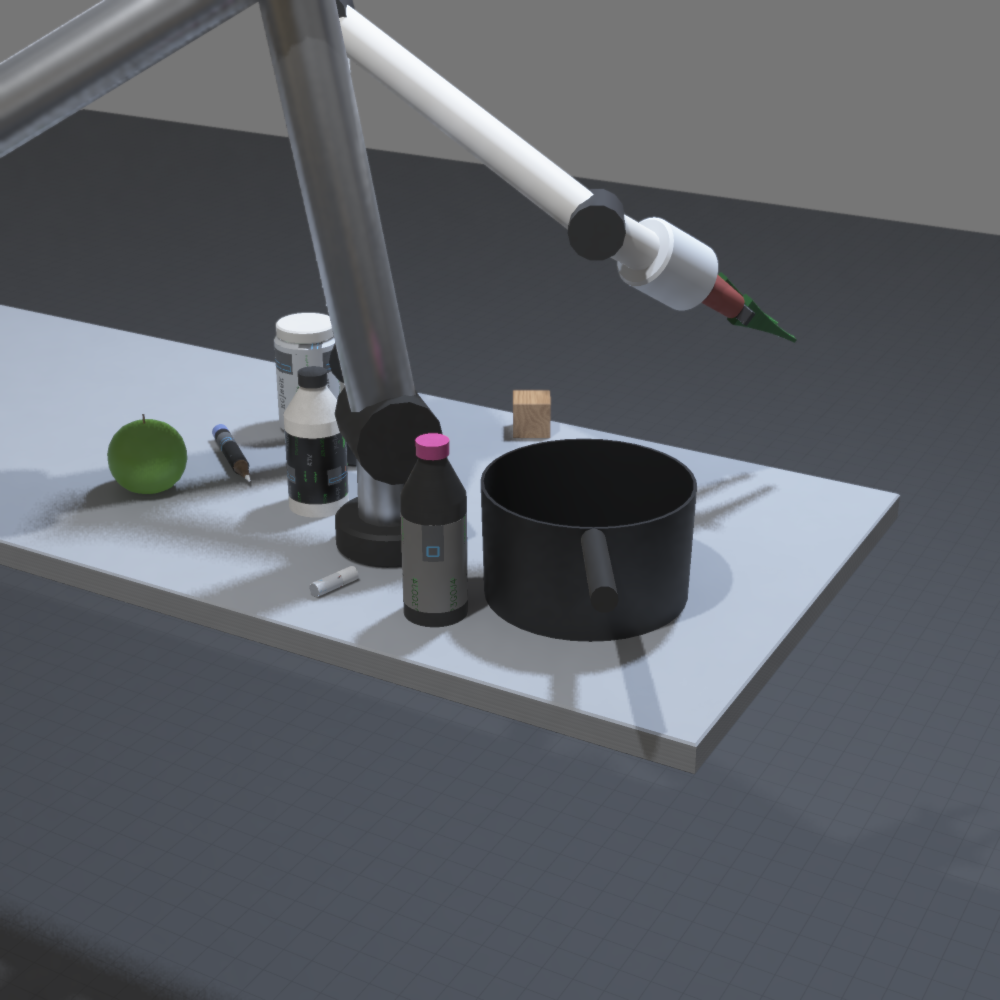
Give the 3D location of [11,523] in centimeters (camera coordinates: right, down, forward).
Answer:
(-50.4, 2.4, 173.9)

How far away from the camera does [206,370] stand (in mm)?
2140

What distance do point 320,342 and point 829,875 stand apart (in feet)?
4.150

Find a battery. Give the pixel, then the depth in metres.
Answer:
(334, 581), 1.600 metres

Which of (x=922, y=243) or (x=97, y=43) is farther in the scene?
(x=922, y=243)

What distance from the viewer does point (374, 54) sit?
1.650m

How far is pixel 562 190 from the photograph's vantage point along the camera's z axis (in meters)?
1.584

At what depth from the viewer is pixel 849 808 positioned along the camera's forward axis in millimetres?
2774

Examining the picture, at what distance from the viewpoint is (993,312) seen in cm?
504.1

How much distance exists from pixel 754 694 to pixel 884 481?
8.399ft

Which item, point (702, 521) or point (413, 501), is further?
point (702, 521)

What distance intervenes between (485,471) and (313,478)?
23.6cm

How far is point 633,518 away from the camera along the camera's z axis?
5.458 feet

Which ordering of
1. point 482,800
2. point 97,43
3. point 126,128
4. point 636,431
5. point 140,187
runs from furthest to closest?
point 126,128, point 140,187, point 636,431, point 482,800, point 97,43

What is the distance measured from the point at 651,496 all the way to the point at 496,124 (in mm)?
388

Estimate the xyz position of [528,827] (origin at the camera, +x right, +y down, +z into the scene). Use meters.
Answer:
(0.046, 0.530, 2.727)

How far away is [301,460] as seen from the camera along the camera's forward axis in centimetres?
172.7

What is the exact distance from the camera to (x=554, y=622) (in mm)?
1517
